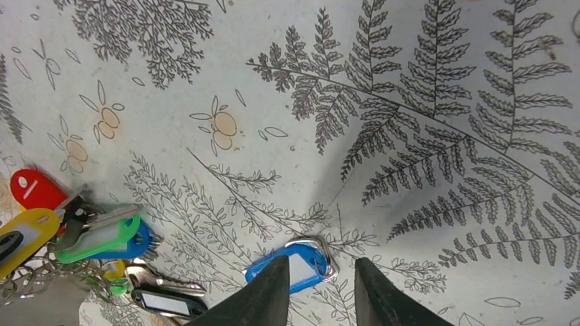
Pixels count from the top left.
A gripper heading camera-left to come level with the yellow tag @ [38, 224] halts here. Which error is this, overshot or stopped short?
stopped short

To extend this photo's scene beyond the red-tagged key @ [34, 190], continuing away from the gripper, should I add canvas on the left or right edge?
left

